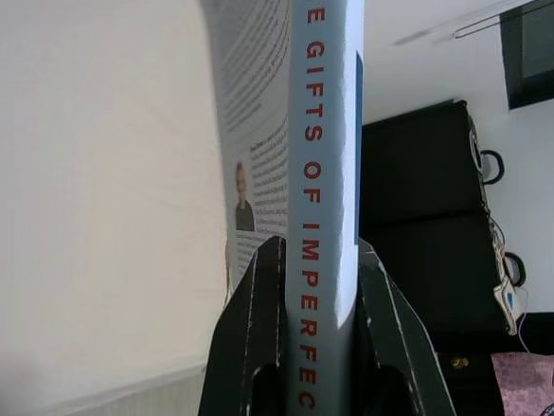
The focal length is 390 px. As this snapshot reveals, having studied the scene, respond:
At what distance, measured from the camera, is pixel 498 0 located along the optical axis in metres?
1.004

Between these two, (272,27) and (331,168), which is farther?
(272,27)

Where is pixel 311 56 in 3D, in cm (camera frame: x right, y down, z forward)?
(0.6, -2.7, 7.0)

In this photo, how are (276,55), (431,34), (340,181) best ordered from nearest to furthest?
(340,181) < (276,55) < (431,34)

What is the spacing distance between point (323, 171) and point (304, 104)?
1.3cm

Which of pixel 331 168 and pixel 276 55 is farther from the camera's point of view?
pixel 276 55

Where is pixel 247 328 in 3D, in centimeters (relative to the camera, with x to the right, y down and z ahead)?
(-0.5, 2.1, 6.8)

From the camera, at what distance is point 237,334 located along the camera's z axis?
6.7cm

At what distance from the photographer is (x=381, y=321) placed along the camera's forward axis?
6.8 cm

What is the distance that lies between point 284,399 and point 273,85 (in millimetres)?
91

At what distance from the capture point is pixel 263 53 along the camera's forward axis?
130mm

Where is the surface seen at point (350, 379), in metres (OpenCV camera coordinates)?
(0.014, 0.032, 0.071)

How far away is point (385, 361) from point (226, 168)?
13.0cm

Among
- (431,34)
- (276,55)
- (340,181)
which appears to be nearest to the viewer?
(340,181)

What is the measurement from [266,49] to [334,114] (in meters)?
0.069

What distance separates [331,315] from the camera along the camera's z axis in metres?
0.069

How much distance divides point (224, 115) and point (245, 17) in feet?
0.144

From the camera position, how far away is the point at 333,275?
2.70 inches

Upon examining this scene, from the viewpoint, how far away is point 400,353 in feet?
0.206

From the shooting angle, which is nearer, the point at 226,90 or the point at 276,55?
the point at 276,55

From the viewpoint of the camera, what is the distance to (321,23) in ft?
0.229

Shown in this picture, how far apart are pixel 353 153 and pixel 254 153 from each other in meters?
0.080

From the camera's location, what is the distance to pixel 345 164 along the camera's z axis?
0.224ft
